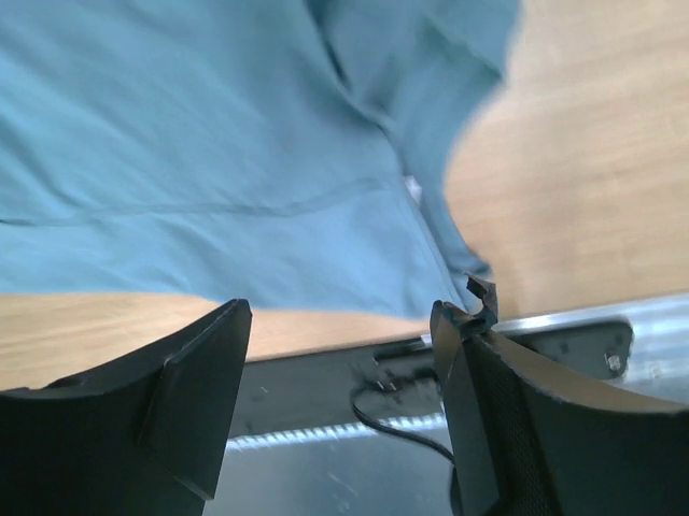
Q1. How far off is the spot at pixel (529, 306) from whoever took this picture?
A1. around 31.7 cm

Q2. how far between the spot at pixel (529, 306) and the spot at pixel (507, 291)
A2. around 2.4 cm

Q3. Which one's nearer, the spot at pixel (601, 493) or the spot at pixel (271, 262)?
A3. the spot at pixel (601, 493)

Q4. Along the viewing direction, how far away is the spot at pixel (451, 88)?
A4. around 22.3 cm

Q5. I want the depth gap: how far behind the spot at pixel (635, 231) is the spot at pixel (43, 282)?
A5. around 4.9 cm

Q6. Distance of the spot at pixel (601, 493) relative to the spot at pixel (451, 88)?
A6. around 20.7 cm

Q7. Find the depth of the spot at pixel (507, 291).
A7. around 30.9 cm

